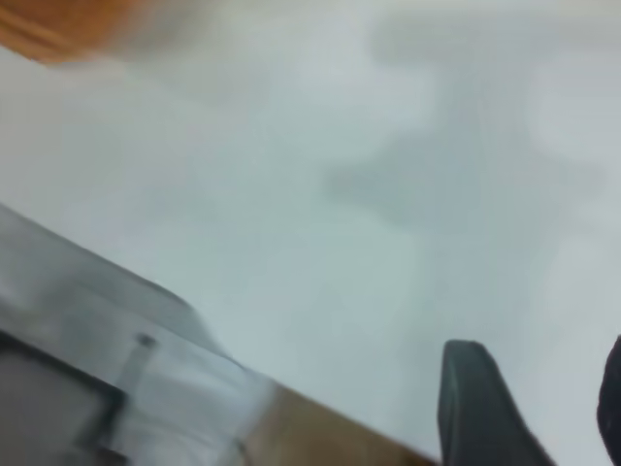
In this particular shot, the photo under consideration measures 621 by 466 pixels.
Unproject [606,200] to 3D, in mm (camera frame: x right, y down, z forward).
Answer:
(176, -22, 348)

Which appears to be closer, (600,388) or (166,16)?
(166,16)

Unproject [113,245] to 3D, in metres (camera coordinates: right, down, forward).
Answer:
(-0.123, 0.005, 0.379)

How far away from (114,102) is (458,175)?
20.9 centimetres

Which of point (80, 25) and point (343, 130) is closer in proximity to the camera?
point (80, 25)

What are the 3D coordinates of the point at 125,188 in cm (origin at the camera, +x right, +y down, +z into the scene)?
(-11.1, -3.1, 36.8)

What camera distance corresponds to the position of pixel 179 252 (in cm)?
37.8

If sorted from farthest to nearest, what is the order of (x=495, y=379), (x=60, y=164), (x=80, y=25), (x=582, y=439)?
(x=582, y=439)
(x=60, y=164)
(x=80, y=25)
(x=495, y=379)

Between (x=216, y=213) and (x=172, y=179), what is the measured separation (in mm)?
34

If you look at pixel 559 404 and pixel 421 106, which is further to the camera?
pixel 559 404

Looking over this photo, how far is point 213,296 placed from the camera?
0.39 meters

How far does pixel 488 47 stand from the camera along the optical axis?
1.073 ft

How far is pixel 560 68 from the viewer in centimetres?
32.7

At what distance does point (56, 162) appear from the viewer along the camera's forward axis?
36.7cm

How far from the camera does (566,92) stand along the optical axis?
331 mm

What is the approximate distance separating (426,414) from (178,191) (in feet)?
0.73

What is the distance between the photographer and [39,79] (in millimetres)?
354

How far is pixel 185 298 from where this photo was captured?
1.270ft

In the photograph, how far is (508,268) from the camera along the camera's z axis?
0.37 meters

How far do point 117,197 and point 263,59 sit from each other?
0.408 ft

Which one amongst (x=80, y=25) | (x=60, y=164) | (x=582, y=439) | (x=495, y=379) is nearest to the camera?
(x=495, y=379)

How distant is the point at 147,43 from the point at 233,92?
0.183 feet

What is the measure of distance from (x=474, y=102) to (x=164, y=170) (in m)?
0.19
